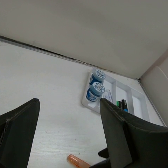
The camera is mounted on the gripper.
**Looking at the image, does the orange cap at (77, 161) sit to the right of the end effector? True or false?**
true

